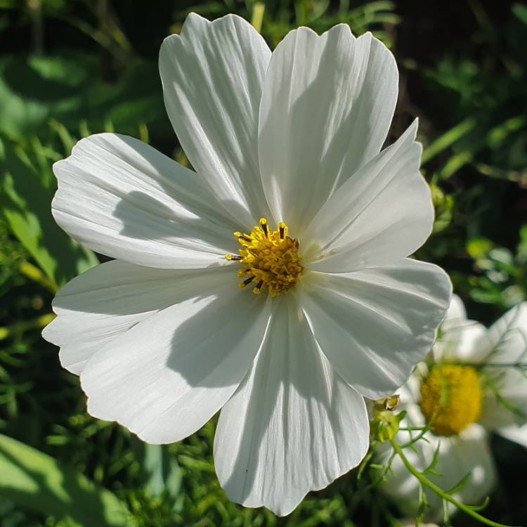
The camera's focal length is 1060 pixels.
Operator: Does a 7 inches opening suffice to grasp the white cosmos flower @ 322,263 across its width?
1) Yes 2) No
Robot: 1
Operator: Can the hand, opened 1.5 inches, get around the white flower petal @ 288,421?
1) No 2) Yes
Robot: 2
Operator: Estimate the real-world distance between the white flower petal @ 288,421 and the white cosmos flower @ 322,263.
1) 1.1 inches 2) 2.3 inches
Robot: 1
